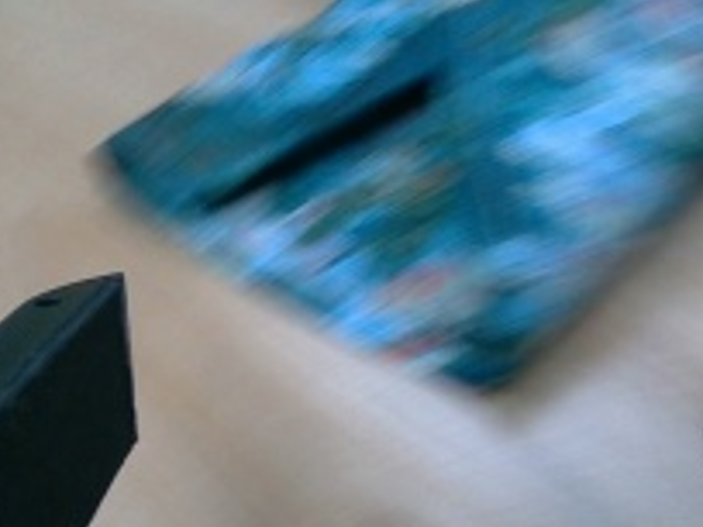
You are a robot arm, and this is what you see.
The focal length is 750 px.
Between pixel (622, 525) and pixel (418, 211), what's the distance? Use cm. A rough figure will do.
8 centimeters.
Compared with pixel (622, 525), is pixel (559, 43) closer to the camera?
No.
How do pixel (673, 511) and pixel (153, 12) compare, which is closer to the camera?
Pixel (673, 511).
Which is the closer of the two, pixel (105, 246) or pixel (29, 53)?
Pixel (105, 246).
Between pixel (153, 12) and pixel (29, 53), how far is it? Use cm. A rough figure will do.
4 centimeters.
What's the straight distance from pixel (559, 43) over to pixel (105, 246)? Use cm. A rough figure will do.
11 centimeters.
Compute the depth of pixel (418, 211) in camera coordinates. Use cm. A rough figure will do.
17 centimeters.
